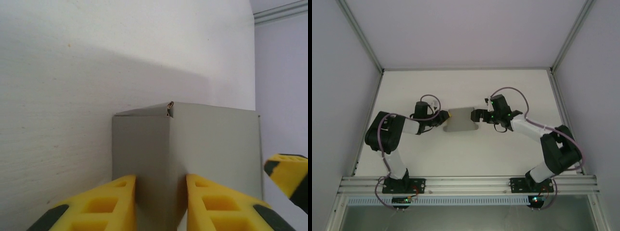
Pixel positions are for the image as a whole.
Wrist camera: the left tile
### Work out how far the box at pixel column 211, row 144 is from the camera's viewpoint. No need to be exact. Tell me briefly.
Depth: 10 cm.

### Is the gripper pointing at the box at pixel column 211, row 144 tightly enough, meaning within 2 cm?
nope

